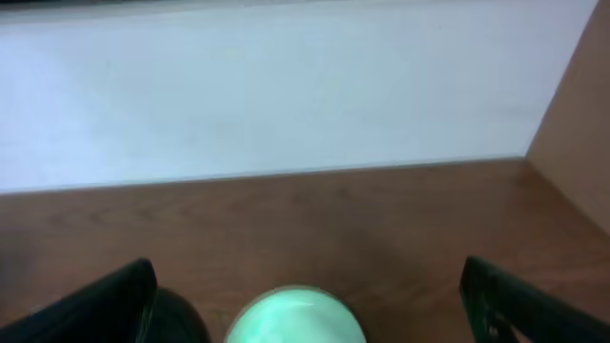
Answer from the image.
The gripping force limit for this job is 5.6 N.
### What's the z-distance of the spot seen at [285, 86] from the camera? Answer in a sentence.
It's roughly 603 millimeters from the lens.

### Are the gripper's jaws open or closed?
Open

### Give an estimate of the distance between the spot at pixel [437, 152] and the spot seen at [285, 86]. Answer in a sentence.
It's about 387 millimeters.

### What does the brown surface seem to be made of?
It seems to be made of wood.

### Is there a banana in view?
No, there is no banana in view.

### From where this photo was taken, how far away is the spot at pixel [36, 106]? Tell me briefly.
Roughly 593 millimeters from the viewpoint.

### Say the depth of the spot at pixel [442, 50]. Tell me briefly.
580 millimeters, roughly.

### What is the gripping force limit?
5.6 N

